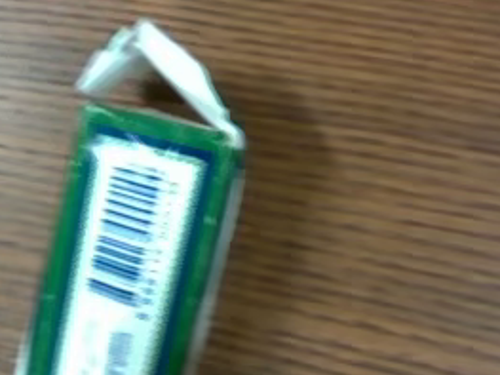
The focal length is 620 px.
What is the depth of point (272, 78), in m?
0.127
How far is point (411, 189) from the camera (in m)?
0.124
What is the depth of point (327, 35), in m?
0.124
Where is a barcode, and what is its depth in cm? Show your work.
Pixel: (137, 181)
Opposite edges: (110, 300), (139, 168)
Size in pixels = √((139 - 110)² + (300 - 168)²) = 135 px
Physical size ≈ 2.5 cm
Depth = focal length × physical size / size in pixels = 620 × 2.5 / 135 = 11.5 cm
